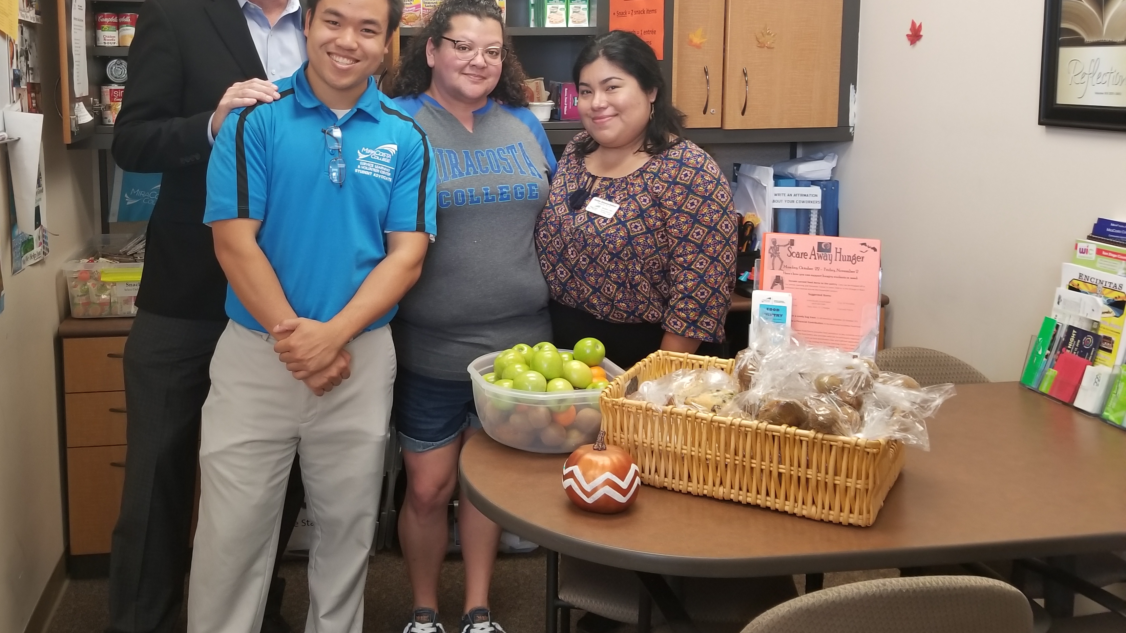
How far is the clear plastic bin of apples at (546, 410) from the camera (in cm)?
167.2
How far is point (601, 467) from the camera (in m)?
1.43
